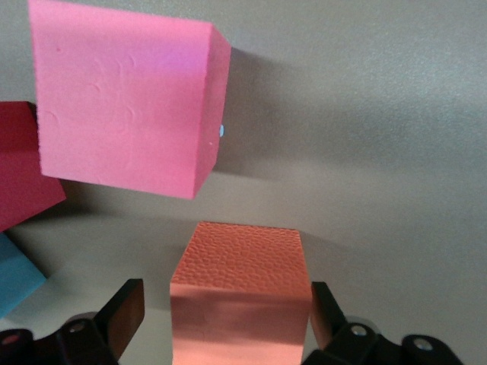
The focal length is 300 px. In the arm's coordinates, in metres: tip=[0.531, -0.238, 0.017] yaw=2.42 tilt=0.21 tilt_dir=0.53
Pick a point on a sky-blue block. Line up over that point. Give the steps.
Sky-blue block: pixel (20, 277)
Spot straight below the gripper: (227, 297)
Error right in the image ≈ -0.135 m
Error up in the image ≈ 0.000 m
Image right, in the arm's axes = (cos(yaw), sin(yaw)) = (cos(2.42), sin(2.42)) = (-0.751, 0.661)
Image up, in the arm's axes = (-sin(yaw), cos(yaw)) = (-0.661, -0.751)
Move = error right × image right + error up × image up = -0.135 × (-0.751, 0.661) + 0.000 × (-0.661, -0.751) = (0.101, -0.089) m
New position = tip + move = (0.531, -0.238) + (0.101, -0.089) = (0.632, -0.327) m
Distance to move = √(0.101² + (-0.089)²) = 0.135 m
Lined up before moving (within 0.02 m)? 0.135 ≥ 0.02, so no
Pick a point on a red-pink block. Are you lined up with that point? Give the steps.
Red-pink block: pixel (27, 193)
Spot straight below the gripper: (227, 297)
Error right in the image ≈ -0.103 m
Error up in the image ≈ 0.061 m
Image right, in the arm's axes = (cos(yaw), sin(yaw)) = (cos(2.42), sin(2.42)) = (-0.751, 0.661)
Image up, in the arm's axes = (-sin(yaw), cos(yaw)) = (-0.661, -0.751)
Move = error right × image right + error up × image up = -0.103 × (-0.751, 0.661) + 0.061 × (-0.661, -0.751) = (0.037, -0.114) m
New position = tip + move = (0.531, -0.238) + (0.037, -0.114) = (0.568, -0.352) m
Distance to move = √(0.037² + (-0.114)²) = 0.120 m
Lined up (within 0.02 m)? 0.120 ≥ 0.02, so no
